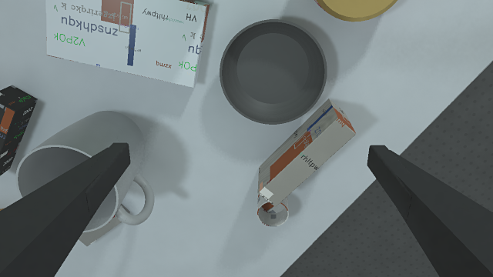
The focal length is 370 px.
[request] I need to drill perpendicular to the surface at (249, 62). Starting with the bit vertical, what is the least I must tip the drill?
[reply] 0°
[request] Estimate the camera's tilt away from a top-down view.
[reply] 25°
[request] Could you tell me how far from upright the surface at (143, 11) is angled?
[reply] 90°
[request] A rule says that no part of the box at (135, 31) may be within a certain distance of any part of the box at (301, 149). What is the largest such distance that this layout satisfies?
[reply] 0.115 m
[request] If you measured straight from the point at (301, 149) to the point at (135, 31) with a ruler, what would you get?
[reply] 0.195 m
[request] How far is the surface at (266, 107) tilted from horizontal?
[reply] 47°
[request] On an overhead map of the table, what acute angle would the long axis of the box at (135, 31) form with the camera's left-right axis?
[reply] 12°
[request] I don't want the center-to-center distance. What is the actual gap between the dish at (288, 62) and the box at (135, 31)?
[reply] 0.023 m
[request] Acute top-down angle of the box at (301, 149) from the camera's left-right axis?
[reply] 49°
